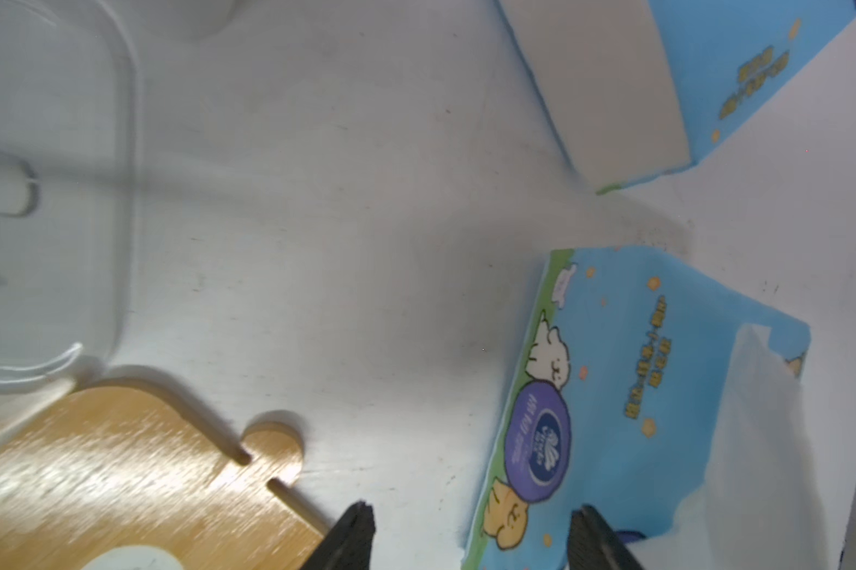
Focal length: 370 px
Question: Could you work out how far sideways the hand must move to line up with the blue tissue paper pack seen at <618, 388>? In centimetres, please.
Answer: right 4.6

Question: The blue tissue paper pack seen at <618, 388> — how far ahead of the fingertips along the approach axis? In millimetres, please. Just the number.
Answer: 29

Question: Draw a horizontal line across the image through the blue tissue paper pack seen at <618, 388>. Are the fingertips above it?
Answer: no

